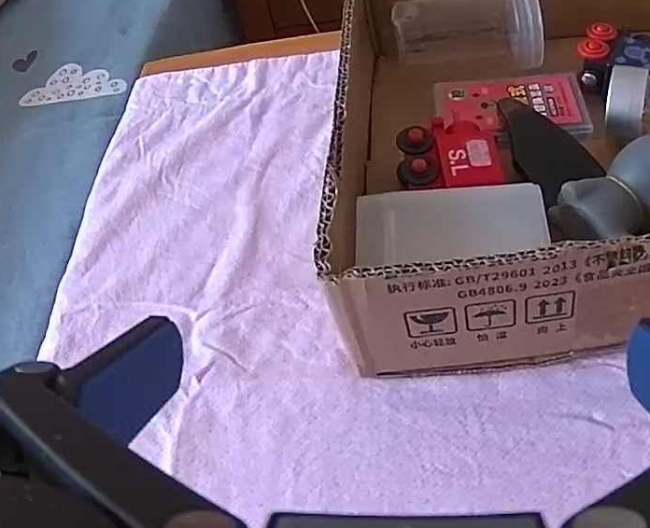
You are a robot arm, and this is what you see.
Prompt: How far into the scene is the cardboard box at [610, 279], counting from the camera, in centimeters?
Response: 25.2 cm.

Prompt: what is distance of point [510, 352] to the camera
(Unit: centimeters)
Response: 29.2 cm.

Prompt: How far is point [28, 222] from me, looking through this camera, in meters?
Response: 0.567 m.

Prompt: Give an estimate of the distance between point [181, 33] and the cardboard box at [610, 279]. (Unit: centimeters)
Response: 69.1 cm.

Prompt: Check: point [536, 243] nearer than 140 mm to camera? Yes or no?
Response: No.

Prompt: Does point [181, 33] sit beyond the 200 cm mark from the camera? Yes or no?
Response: No.

